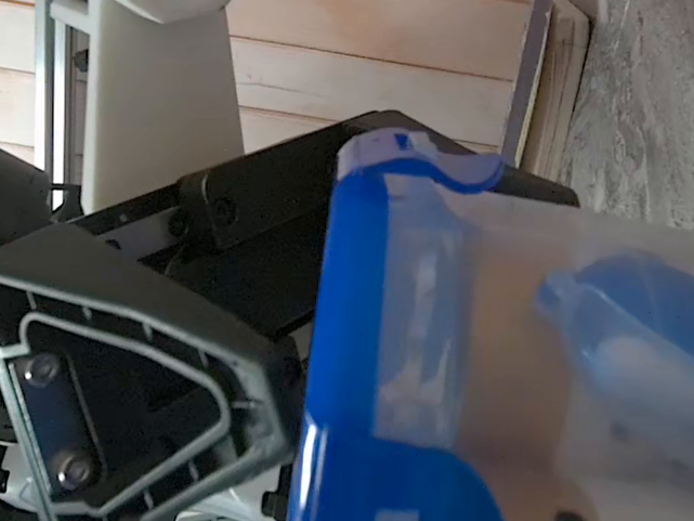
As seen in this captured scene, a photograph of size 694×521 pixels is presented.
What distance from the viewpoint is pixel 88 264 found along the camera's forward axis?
0.144m

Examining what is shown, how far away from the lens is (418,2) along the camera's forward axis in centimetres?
65.6

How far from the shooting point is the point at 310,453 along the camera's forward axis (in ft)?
0.319

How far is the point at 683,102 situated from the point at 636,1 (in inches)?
3.54

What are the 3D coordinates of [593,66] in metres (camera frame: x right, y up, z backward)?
(0.150, 0.112, -0.429)

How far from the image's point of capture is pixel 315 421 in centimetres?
9.8

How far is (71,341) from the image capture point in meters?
0.146

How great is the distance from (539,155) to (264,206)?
0.342 metres

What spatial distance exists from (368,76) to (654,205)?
16.11 inches

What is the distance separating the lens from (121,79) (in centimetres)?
17.9

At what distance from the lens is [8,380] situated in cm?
14.7

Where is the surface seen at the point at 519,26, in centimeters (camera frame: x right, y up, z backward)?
(16.1, 20.9, -66.0)

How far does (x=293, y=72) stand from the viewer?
27.29 inches

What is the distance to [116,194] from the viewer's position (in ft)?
0.607

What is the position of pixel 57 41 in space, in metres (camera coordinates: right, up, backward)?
(-0.271, 0.194, -0.660)
